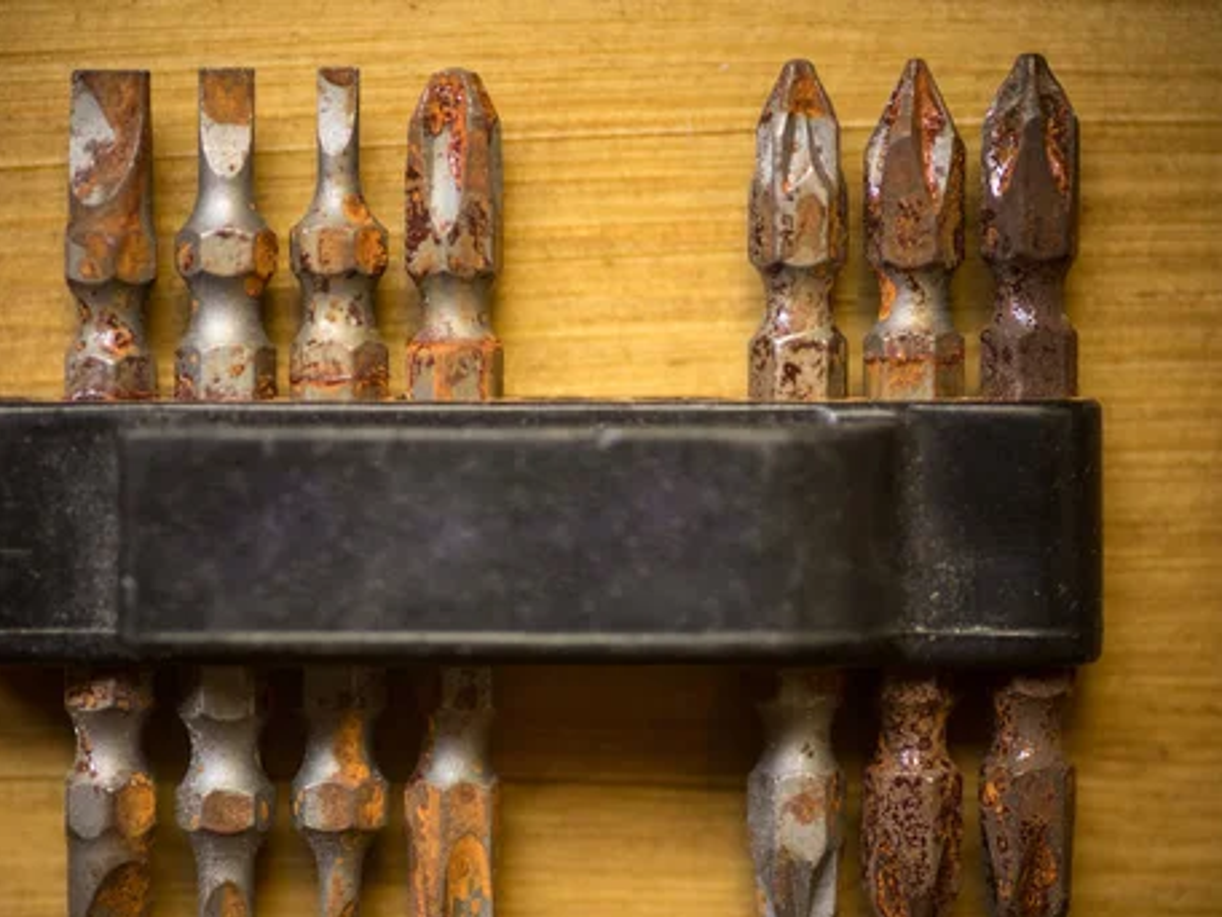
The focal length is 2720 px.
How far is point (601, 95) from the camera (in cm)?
20.2
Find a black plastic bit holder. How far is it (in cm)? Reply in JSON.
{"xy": [510, 537], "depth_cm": 19.1}
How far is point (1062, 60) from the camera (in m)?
0.20
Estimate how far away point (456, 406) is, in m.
0.19
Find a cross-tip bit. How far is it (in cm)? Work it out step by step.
Location: (1030, 234)
Opposite edges: (1027, 398), (1030, 54)
Span in pixels = √((1030 - 1027)² + (398 - 54)²) = 344 px
Physical span ≈ 2.4 cm
Depth = focal length × physical span / span in pixels = 2720 × 2.4 / 344 = 19.0 cm
